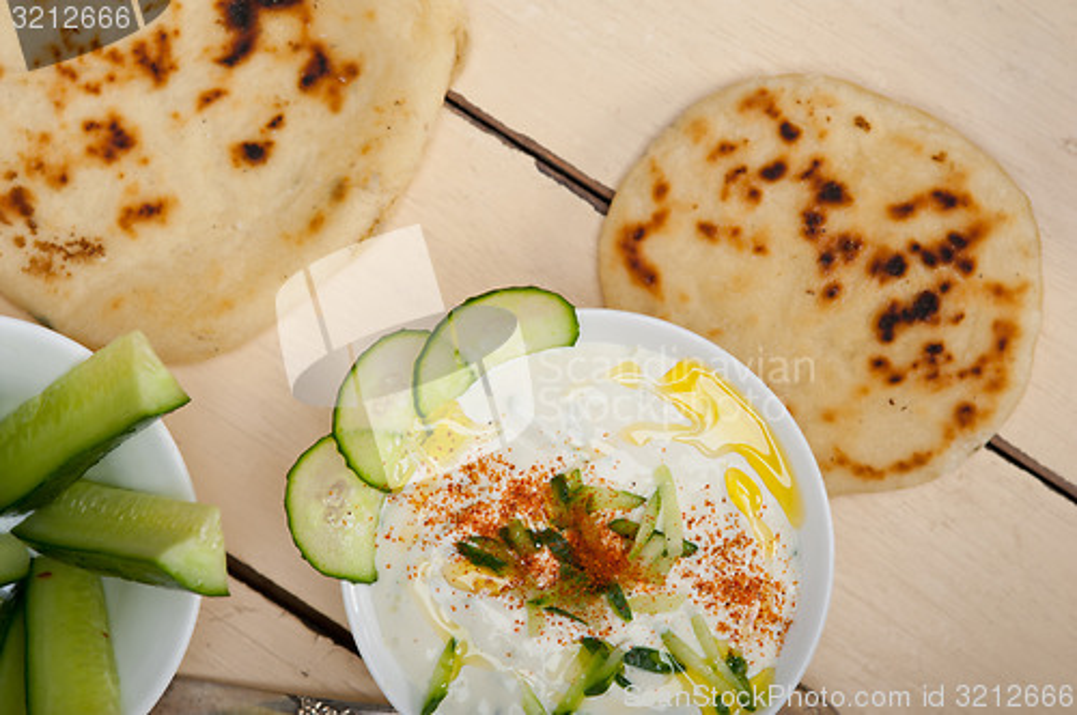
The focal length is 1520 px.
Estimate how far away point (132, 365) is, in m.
0.411
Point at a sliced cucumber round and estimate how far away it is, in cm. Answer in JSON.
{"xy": [490, 341], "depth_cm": 43.2}
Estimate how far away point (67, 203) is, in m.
0.457
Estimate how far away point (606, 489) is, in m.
0.431
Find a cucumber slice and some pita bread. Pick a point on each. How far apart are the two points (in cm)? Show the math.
Cucumber slice: pixel (132, 537), depth: about 41.4 cm
Pita bread: pixel (838, 270), depth: about 45.7 cm
Offset across the image: about 21.4 cm
Depth offset = 45.7 - 41.4 = 4.3 cm
Total distance = sqrt(offset across the image^2 + depth offset^2) = sqrt(21.4^2 + 4.3^2) = 21.8 cm
